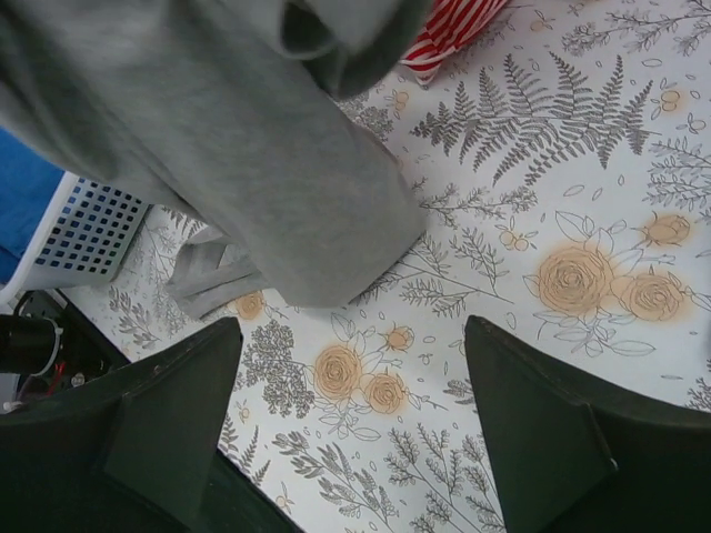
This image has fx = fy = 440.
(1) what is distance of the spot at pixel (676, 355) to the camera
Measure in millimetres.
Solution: About 229 mm.
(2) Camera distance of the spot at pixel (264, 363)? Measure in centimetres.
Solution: About 35.6 cm.
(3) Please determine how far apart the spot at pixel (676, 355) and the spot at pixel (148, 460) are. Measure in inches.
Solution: About 10.0 in.
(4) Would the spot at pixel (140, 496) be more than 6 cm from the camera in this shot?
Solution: Yes.
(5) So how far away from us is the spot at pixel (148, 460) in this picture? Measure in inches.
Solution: About 3.3 in.
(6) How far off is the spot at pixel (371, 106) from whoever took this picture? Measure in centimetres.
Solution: About 36.6 cm.
